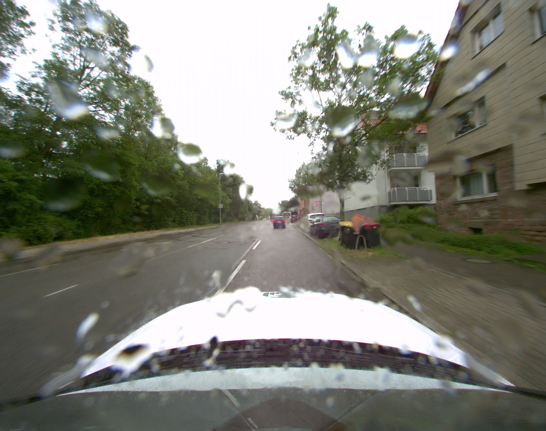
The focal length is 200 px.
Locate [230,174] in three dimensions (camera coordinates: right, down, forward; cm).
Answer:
(-1316, -1097, 5766)

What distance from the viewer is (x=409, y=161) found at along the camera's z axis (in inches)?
614

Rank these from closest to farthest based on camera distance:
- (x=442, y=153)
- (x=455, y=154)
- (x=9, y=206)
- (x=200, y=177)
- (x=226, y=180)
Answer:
(x=455, y=154)
(x=442, y=153)
(x=9, y=206)
(x=200, y=177)
(x=226, y=180)

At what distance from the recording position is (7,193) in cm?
1131

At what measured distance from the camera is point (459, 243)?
7.45 m

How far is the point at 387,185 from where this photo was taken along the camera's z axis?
16226 mm

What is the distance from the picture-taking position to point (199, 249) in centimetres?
918

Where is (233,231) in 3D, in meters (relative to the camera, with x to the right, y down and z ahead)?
(-4.16, 1.58, 19.44)

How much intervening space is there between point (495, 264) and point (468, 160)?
5.48 m

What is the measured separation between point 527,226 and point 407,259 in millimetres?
4205

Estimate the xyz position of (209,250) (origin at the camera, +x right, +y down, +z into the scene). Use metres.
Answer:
(-2.88, 1.53, 8.71)

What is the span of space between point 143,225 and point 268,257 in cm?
2515

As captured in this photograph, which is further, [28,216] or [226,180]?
[226,180]

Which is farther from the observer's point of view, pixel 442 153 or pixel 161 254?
pixel 442 153

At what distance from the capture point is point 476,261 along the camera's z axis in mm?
5579

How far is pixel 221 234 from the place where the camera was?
1625cm

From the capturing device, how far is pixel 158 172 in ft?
85.4

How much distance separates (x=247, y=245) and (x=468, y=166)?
10225 millimetres

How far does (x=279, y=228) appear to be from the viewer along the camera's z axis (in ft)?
74.9

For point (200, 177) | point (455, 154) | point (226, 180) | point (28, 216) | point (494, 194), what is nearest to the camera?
point (494, 194)

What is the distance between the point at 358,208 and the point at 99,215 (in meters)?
25.3

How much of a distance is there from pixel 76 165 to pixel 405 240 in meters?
21.2

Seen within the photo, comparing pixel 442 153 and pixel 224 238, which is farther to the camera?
pixel 224 238
